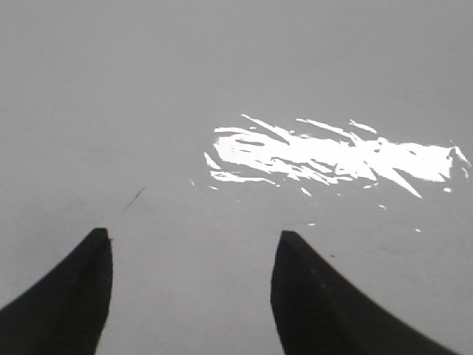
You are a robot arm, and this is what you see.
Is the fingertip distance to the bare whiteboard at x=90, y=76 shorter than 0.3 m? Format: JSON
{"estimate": true}

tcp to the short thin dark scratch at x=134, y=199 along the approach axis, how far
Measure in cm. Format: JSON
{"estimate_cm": 10.5}

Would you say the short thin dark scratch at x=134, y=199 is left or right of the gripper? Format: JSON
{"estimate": "left"}

